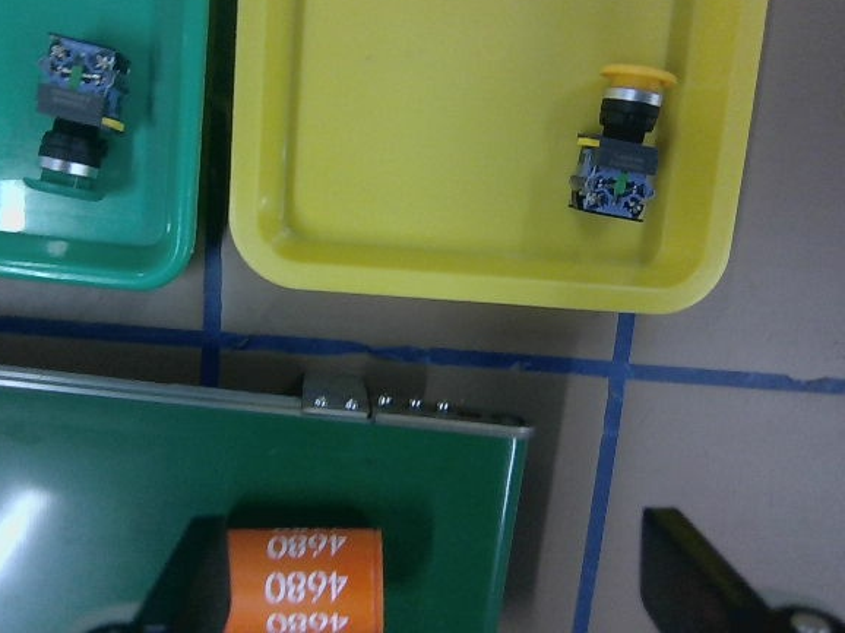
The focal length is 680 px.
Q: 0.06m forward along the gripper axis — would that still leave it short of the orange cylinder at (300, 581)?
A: yes
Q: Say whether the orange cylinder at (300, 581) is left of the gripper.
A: yes
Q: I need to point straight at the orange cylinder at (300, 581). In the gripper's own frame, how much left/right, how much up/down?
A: 0.046m to the left, 0.083m down
